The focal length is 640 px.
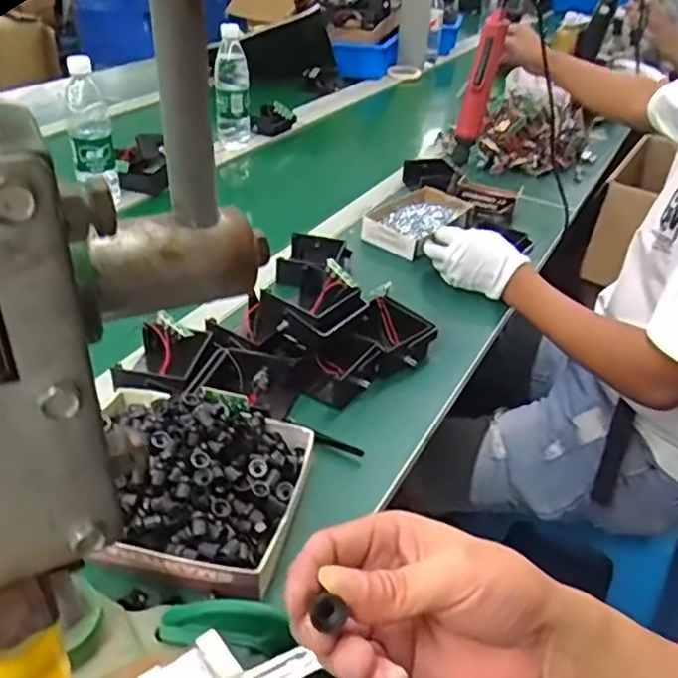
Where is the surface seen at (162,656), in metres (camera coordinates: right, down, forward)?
(-0.119, 0.215, 0.432)

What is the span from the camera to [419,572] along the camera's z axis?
26.8 centimetres

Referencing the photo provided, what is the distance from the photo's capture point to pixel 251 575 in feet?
1.540

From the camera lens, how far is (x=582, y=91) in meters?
1.249

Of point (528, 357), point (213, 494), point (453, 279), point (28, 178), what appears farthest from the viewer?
point (528, 357)

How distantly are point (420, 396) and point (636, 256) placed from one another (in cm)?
33.2

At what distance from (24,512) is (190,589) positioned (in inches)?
13.31

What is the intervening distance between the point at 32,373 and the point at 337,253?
758mm

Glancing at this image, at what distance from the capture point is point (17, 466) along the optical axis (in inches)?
6.88

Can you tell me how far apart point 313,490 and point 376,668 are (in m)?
0.365

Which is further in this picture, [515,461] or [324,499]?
[515,461]

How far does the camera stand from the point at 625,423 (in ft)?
2.768

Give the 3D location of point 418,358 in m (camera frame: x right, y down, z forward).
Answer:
(0.092, 0.023, 0.746)

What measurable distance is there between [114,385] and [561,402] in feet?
1.993

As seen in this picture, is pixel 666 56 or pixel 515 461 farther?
pixel 666 56

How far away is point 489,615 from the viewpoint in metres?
0.271

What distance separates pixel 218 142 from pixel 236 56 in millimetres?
172

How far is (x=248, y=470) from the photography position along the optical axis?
0.533 m

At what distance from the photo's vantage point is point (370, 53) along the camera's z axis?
1.815 m

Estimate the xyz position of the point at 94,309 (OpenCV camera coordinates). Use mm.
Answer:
(-77, -9, 202)

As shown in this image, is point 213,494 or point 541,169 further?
point 541,169

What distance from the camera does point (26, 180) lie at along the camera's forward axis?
0.445 ft

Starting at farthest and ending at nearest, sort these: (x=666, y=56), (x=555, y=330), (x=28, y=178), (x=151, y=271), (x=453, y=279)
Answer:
(x=666, y=56) → (x=453, y=279) → (x=555, y=330) → (x=151, y=271) → (x=28, y=178)
